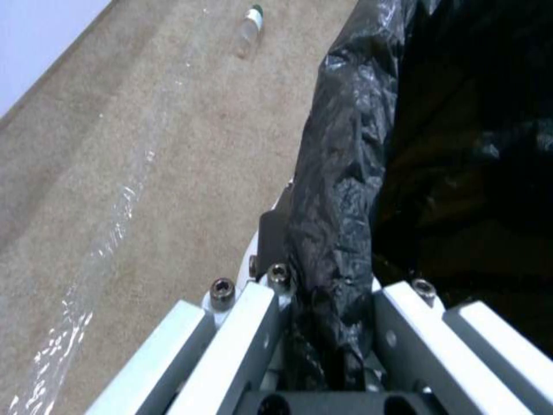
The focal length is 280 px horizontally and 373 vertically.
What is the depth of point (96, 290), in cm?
44.7
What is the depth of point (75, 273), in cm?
45.0
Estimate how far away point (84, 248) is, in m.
0.470
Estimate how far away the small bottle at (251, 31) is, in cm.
84.0
